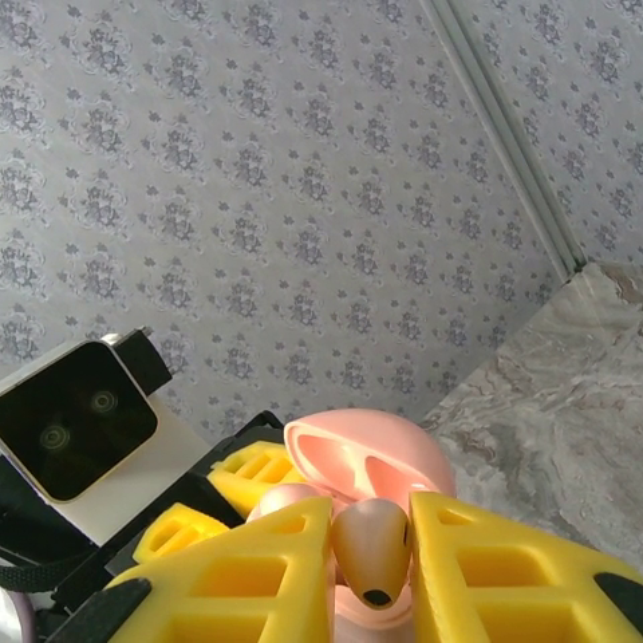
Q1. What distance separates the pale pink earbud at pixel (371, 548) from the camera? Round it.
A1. 0.08 m.

